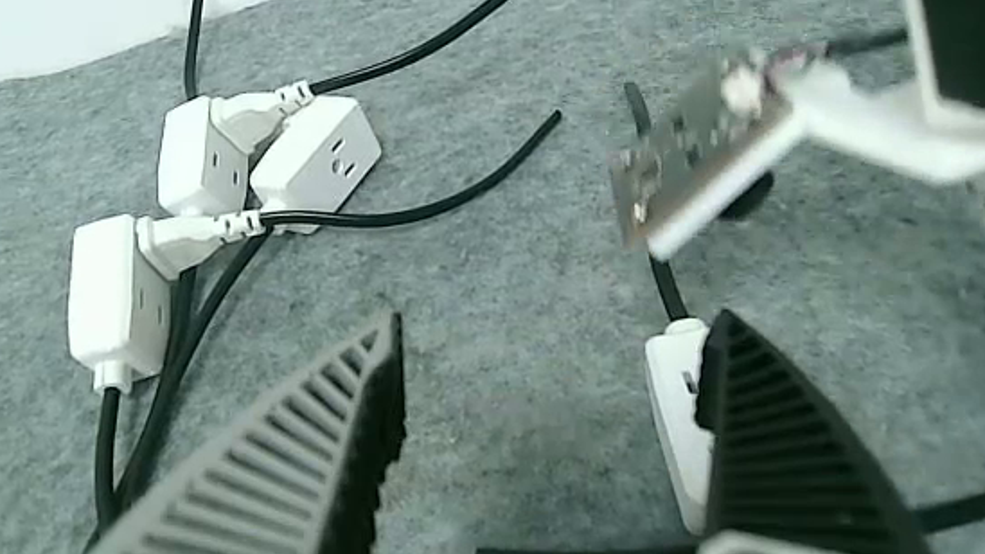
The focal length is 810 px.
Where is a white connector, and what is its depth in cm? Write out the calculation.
Pixel: (317, 162)
Edge pixels: (276, 209), (358, 106)
Size in pixels = √((358 − 276)² + (209 − 106)²) = 132 px
Real size ≈ 5.0 cm
Distance = focal length × real size ÷ size in pixels = 810 × 5.0 ÷ 132 = 30.7 cm
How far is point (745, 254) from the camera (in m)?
0.26
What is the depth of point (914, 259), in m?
0.24
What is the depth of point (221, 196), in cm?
29.9
